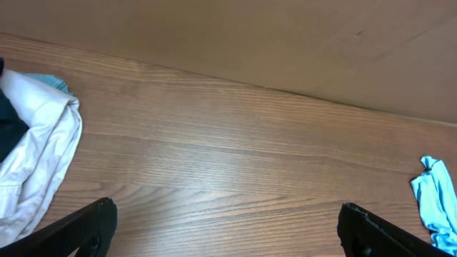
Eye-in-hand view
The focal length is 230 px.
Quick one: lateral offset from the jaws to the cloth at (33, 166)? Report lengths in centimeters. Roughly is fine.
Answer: left 29 centimeters
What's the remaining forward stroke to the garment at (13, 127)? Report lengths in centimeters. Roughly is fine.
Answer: ~21 centimeters
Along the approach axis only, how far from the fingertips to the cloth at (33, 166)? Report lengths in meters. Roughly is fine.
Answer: ~0.21 meters
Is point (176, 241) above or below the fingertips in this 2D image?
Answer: below
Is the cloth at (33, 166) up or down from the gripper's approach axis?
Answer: down
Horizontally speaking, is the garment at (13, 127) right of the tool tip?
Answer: nope
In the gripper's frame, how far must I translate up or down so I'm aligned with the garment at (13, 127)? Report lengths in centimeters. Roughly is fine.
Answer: down 6 centimeters
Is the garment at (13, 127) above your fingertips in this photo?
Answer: yep
